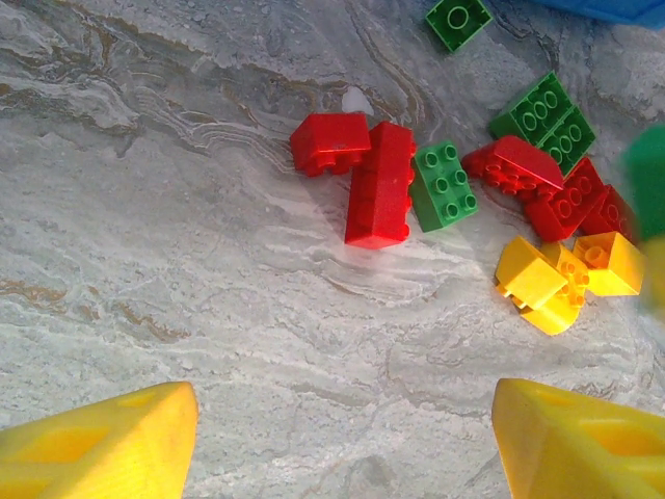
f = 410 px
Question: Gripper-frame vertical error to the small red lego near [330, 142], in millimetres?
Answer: Go 33 mm up.

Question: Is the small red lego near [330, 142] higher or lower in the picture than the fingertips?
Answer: In the picture, the small red lego near [330, 142] appears higher than the fingertips.

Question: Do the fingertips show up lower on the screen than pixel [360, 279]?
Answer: Yes.

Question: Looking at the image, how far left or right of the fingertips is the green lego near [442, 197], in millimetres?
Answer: For the green lego near [442, 197]: 59 mm right.

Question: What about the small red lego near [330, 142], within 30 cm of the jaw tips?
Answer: Yes.

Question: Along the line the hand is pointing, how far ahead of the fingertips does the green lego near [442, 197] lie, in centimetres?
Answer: Looks like 16.4 cm.

